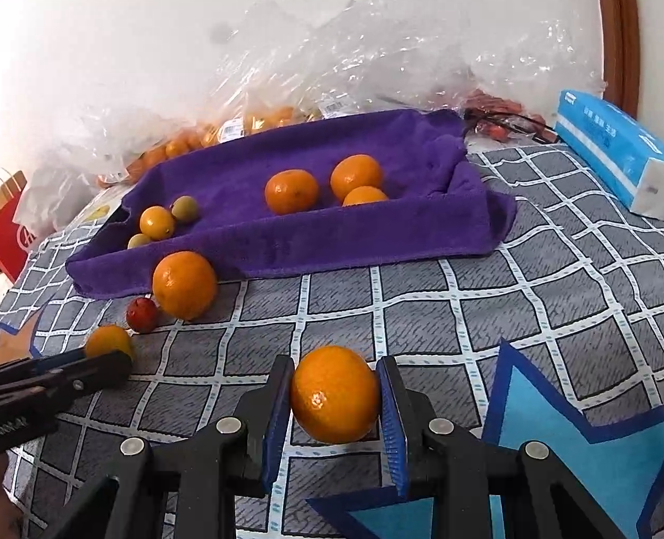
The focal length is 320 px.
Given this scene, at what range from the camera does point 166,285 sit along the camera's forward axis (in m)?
0.169

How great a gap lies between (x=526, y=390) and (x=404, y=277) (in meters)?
0.092

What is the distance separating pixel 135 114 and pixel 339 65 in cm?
31.2

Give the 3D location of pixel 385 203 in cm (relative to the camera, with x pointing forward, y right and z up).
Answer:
(17.9, 3.0, 3.7)

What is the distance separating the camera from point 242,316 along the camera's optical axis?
0.610 ft

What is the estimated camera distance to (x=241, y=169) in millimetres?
352

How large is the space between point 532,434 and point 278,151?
0.352 metres

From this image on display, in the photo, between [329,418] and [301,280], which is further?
[301,280]

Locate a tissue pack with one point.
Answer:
[622,157]

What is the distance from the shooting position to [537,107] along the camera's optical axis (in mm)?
331

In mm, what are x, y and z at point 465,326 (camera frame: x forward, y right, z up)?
(147, 66, -28)

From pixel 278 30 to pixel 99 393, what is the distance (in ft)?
1.528

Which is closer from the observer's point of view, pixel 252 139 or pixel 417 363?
pixel 417 363

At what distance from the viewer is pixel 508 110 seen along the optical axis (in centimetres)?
31.9

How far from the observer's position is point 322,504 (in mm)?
95

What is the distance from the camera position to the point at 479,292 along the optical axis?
16.1 centimetres

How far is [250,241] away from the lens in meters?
0.192
